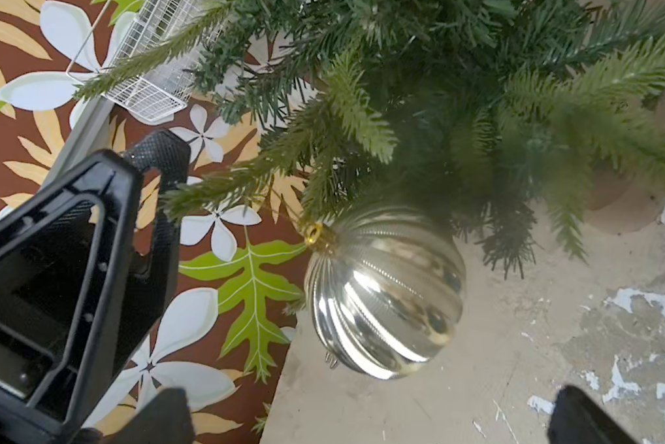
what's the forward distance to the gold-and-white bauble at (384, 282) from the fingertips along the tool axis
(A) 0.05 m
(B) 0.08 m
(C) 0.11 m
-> B
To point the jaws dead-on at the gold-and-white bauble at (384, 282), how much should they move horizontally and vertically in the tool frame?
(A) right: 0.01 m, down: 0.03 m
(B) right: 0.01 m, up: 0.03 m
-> A
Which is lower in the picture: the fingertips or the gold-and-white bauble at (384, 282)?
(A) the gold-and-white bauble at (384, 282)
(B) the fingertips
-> B
